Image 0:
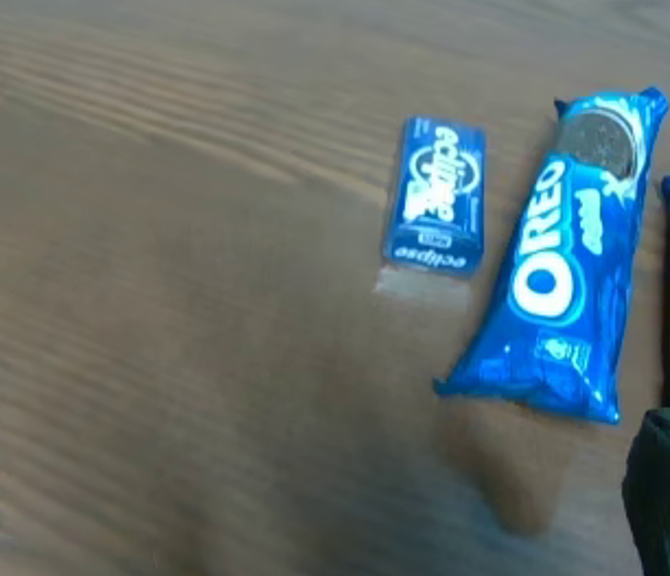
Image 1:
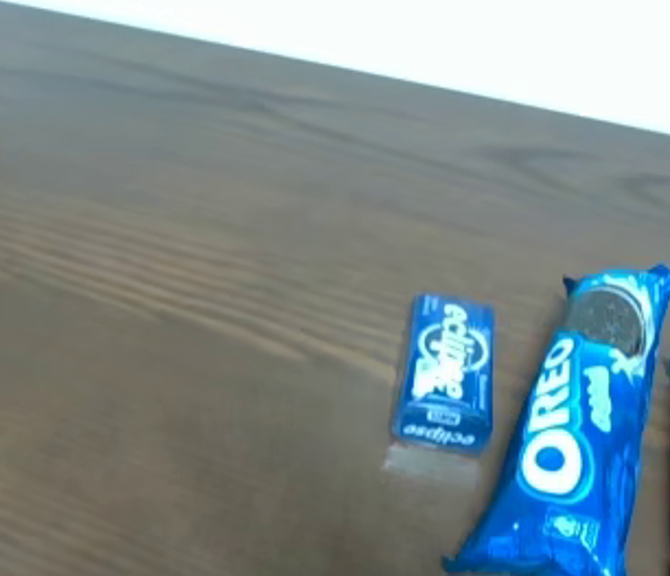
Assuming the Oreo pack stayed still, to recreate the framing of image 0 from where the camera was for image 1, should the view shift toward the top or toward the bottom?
Toward the bottom

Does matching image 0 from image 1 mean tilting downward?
Yes

